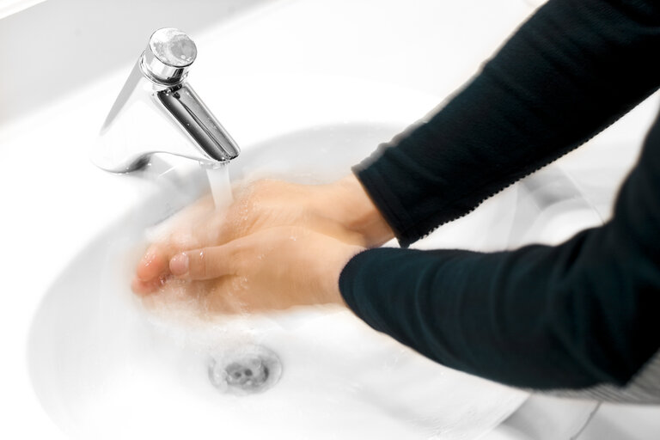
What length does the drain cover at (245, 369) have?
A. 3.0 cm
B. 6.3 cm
B. 6.3 cm
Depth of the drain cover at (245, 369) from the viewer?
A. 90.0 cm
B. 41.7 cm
A. 90.0 cm
